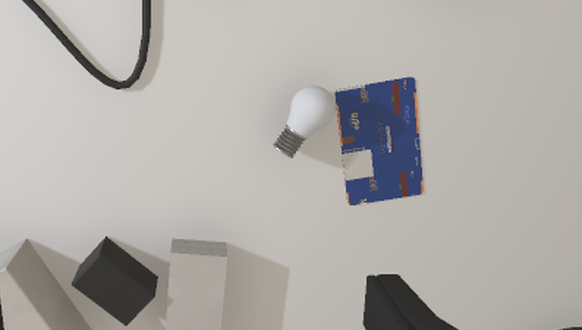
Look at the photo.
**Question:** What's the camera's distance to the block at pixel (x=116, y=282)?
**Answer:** 0.367 m

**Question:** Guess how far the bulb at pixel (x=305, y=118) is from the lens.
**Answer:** 0.358 m

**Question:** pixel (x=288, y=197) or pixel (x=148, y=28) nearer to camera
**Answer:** Pixel (x=148, y=28)

